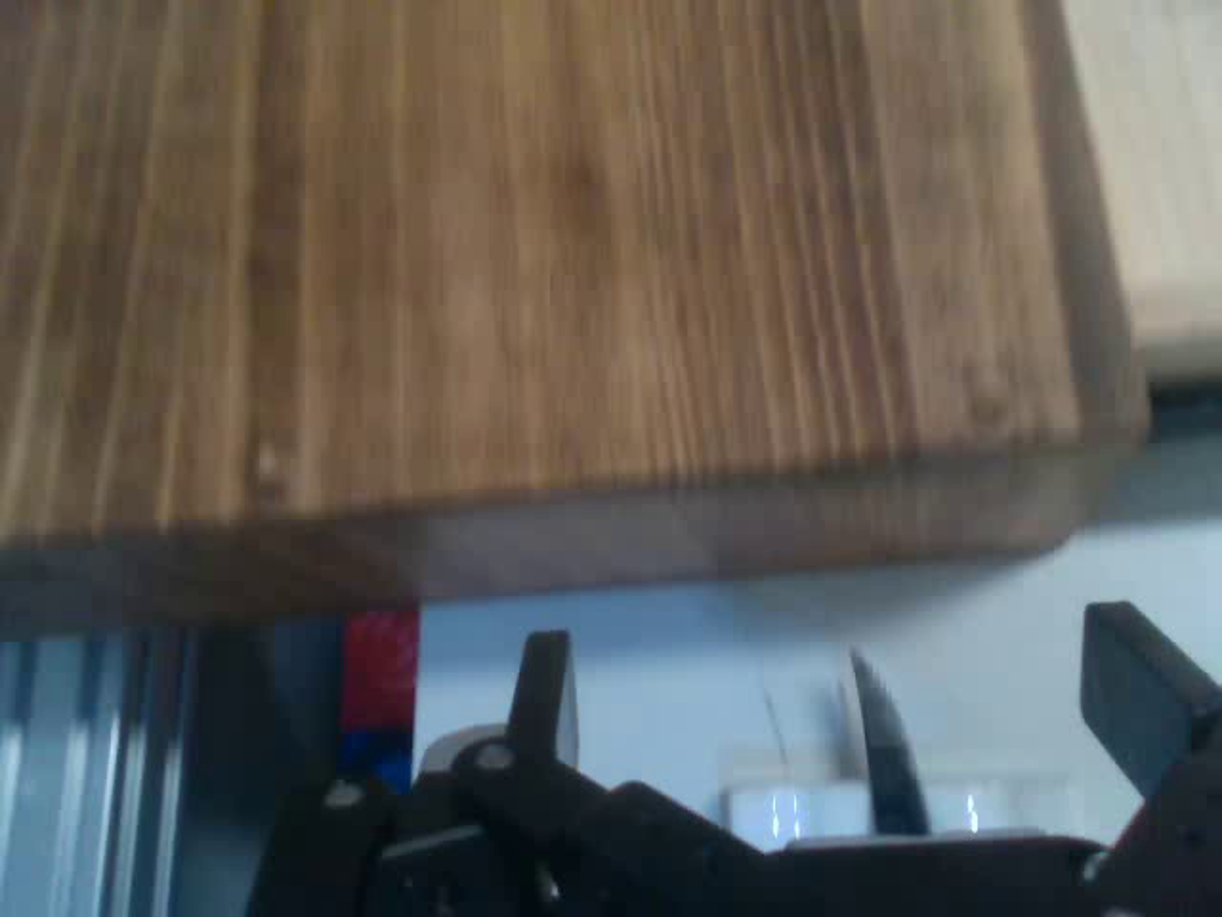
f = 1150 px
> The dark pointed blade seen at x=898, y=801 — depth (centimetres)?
34.3 cm
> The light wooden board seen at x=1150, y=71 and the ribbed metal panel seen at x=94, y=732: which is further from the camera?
The ribbed metal panel
